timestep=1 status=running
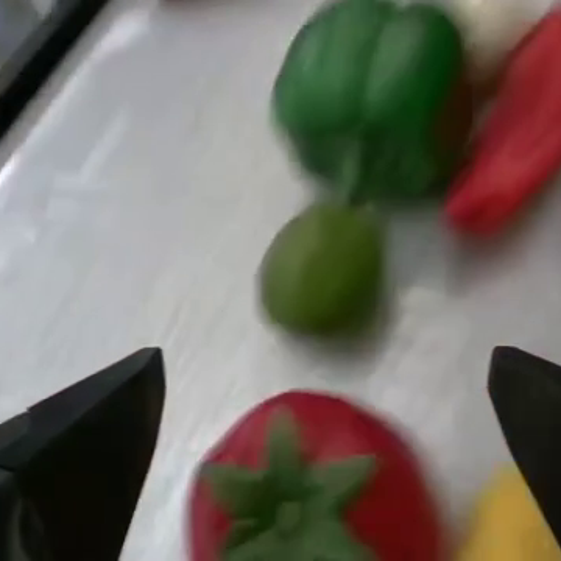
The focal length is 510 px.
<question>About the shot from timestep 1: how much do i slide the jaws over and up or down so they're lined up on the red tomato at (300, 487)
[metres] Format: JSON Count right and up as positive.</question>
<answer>{"right_m": -0.006, "up_m": -0.029}</answer>
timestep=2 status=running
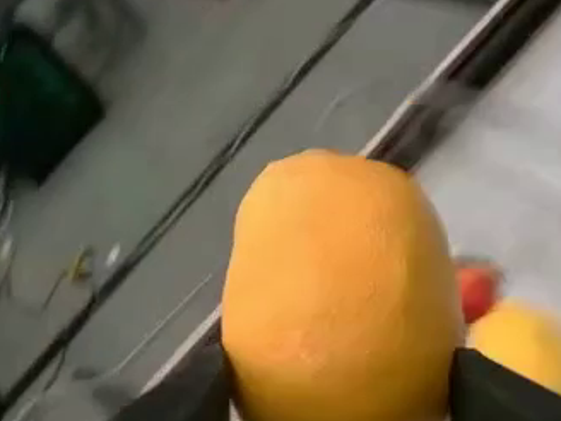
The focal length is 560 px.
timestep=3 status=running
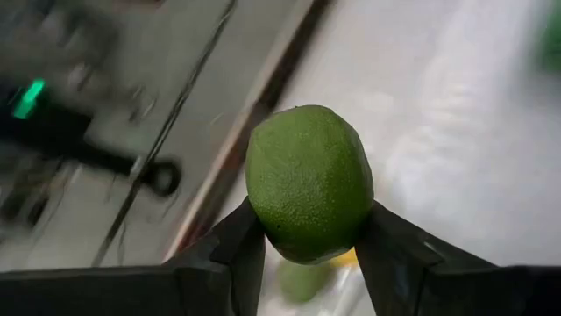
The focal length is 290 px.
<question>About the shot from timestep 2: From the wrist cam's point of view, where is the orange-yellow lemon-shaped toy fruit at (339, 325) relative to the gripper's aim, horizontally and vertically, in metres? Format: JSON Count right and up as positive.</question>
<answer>{"right_m": -0.002, "up_m": 0.016}</answer>
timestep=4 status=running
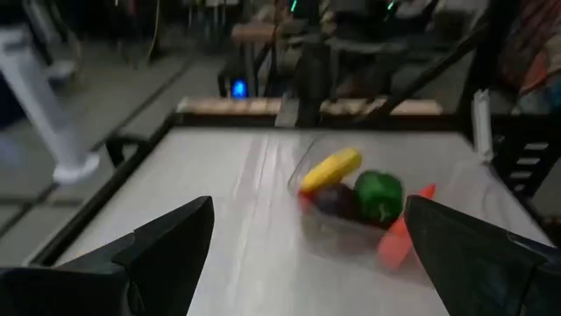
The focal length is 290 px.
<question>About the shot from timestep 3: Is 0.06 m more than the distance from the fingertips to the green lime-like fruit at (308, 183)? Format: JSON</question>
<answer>{"estimate": true}</answer>
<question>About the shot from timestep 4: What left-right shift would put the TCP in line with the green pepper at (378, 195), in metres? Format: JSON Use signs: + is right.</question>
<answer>{"right_m": 0.125}</answer>
